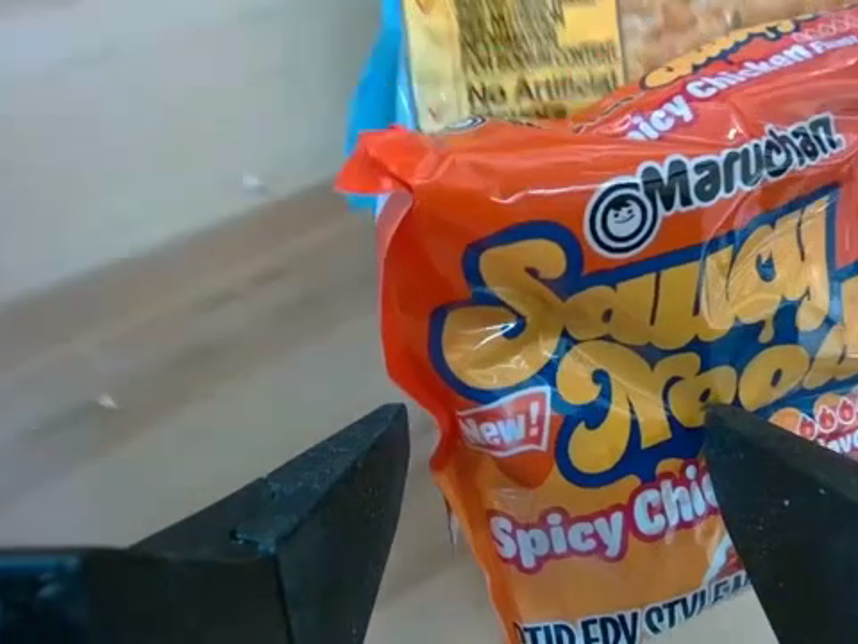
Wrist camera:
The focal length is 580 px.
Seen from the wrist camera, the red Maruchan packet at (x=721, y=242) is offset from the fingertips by 2.5 cm to the right.
